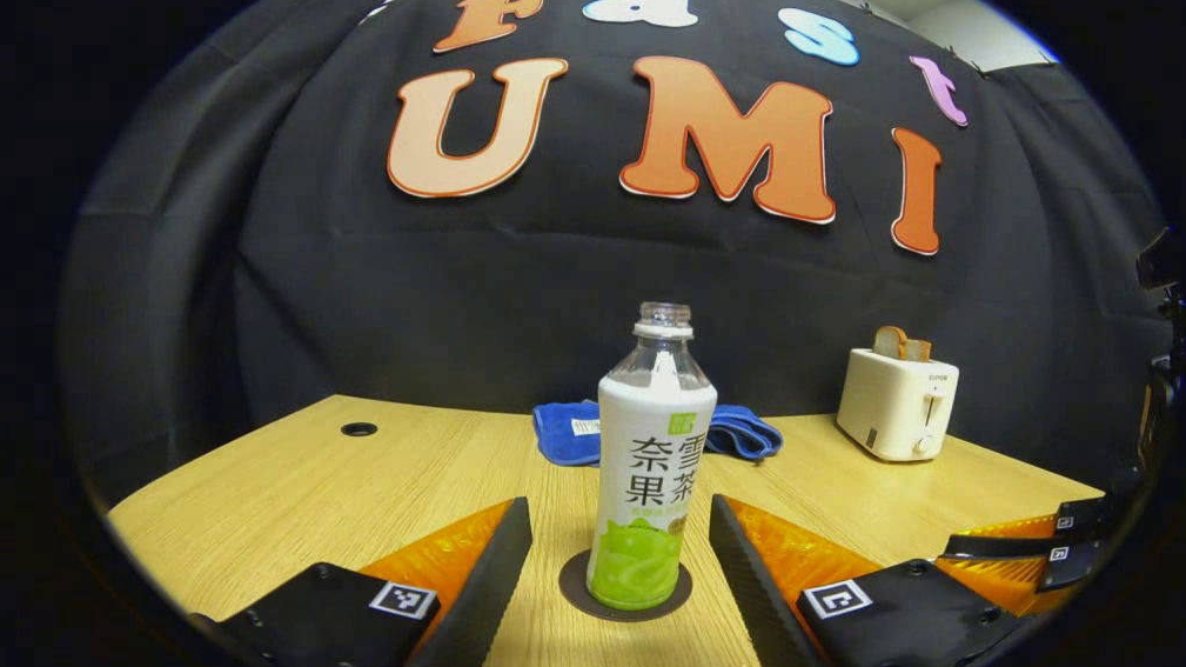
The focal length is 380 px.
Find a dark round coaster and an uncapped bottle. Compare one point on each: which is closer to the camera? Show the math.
Dark round coaster: at (584, 601), depth ≈ 20.4 cm
Uncapped bottle: at (650, 466), depth ≈ 17.4 cm
Compare the depths: 17.4 < 20.4
Closer to the camera: uncapped bottle
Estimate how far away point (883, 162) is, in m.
0.521
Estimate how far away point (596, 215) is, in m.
0.528
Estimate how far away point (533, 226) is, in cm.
52.5
